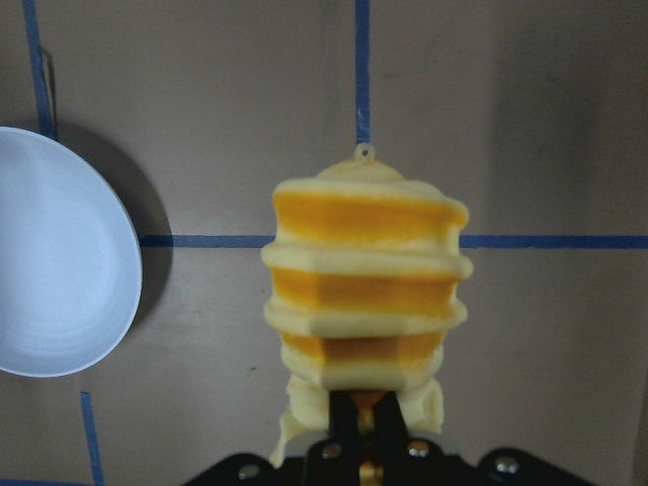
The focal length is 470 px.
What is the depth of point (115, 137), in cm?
36.0
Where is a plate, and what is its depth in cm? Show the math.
Position in the image: (71, 258)
Opposite edges: (70, 151), (70, 373)
Span in the image = 373 - 151 = 222 px
Actual span: about 17.9 cm
Depth = focal length * actual span / span in the image = 470 * 17.9 / 222 = 37.9 cm
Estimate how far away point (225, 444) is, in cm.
41.6
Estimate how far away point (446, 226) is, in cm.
13.7
